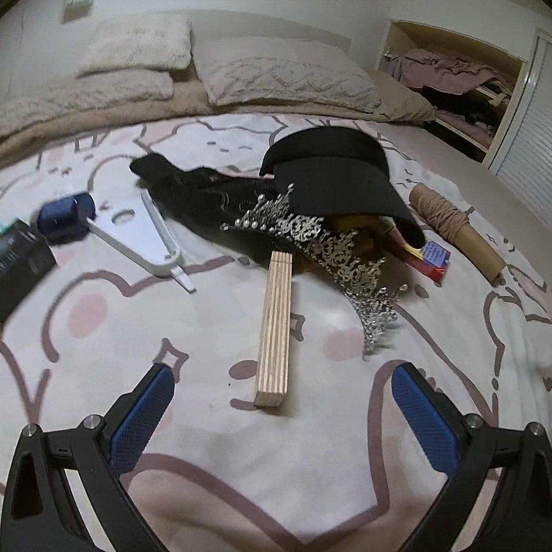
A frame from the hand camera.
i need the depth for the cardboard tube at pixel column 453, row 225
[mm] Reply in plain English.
The z-distance from the camera to the cardboard tube at pixel column 453, row 225 is 325 mm.

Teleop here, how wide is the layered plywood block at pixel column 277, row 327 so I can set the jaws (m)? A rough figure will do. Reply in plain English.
The layered plywood block at pixel column 277, row 327 is roughly 0.02 m across.

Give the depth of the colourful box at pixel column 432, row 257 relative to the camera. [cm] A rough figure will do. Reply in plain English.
From where the picture was taken, the colourful box at pixel column 432, row 257 is about 29 cm away.

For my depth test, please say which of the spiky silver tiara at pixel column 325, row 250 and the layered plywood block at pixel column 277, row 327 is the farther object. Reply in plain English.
Of the spiky silver tiara at pixel column 325, row 250 and the layered plywood block at pixel column 277, row 327, the more remote from the camera is the spiky silver tiara.

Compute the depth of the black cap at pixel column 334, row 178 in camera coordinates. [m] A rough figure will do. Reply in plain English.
The black cap at pixel column 334, row 178 has a depth from the camera of 0.23 m.

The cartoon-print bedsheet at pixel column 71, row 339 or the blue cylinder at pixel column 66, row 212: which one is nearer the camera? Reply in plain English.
Of the cartoon-print bedsheet at pixel column 71, row 339 and the blue cylinder at pixel column 66, row 212, nearest the camera position is the cartoon-print bedsheet.

